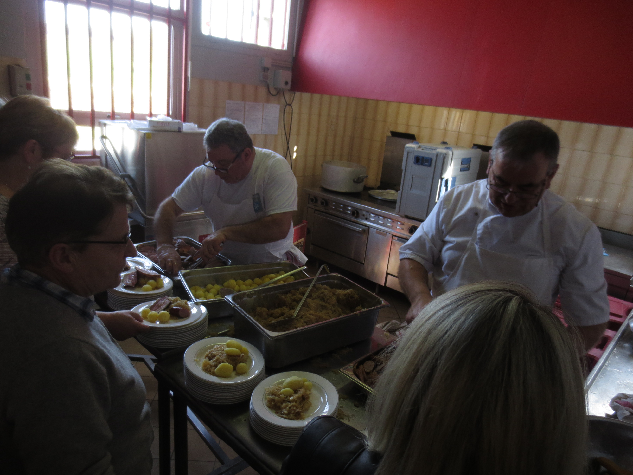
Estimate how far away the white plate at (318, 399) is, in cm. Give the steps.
Opposite edges: (250, 398), (338, 398)
Real size ~ 28.8 cm
Apparent size = 338 - 250 = 88 px
Focal length ~ 420 px
Distance from the camera = focal length * real size / apparent size = 420 * 28.8 / 88 = 137.5 cm
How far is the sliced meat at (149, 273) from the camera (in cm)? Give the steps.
Opposite edges: (134, 268), (160, 274)
Real size ~ 13.1 cm
Apparent size = sqrt((160 - 134)**2 + (274 - 268)**2) = 27 px
Distance from the camera = focal length * real size / apparent size = 420 * 13.1 / 27 = 203.8 cm
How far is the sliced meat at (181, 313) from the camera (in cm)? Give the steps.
Opposite edges: (169, 310), (190, 313)
Real size ~ 9.0 cm
Apparent size = sqrt((190 - 169)**2 + (313 - 310)**2) = 21 px
Distance from the camera = focal length * real size / apparent size = 420 * 9.0 / 21 = 180.0 cm
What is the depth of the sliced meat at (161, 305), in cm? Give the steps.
Opposite edges: (152, 311), (167, 296)
Real size ~ 9.2 cm
Apparent size = sqrt((167 - 152)**2 + (311 - 296)**2) = 21 px
Distance from the camera = focal length * real size / apparent size = 420 * 9.2 / 21 = 184.0 cm
